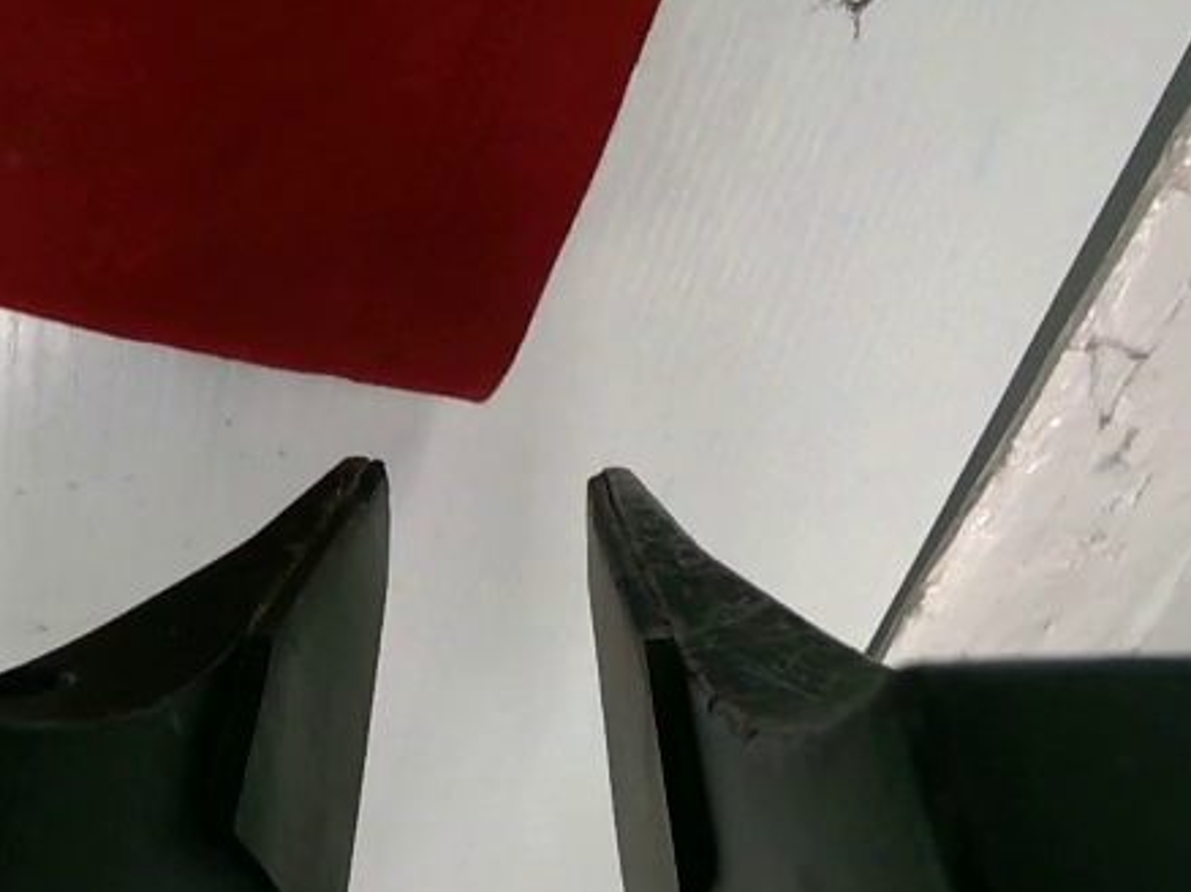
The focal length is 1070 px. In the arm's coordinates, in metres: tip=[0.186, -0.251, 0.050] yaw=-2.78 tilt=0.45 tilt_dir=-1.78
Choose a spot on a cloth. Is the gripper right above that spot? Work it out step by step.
Cloth: pixel (186, 17)
Going straight down, the gripper lands at: (440, 352)
Offset right in the image ≈ -0.033 m
Offset up in the image ≈ 0.057 m
Image right, in the arm's axes = (cos(yaw), sin(yaw)) = (cos(-2.78), sin(-2.78)) = (-0.935, -0.354)
Image up, in the arm's axes = (-sin(yaw), cos(yaw)) = (0.354, -0.935)
Move = offset right * image right + offset up * image up = -0.033 * (-0.935, -0.354) + 0.057 * (0.354, -0.935) = (0.051, -0.042) m
Target = tip + move = (0.186, -0.251) + (0.051, -0.042) = (0.237, -0.293) m
Length of the move = sqrt(0.051^2 + (-0.042)^2) = 0.066 m
Lined up (within 0.02 m)? 0.066 >= 0.02, so no
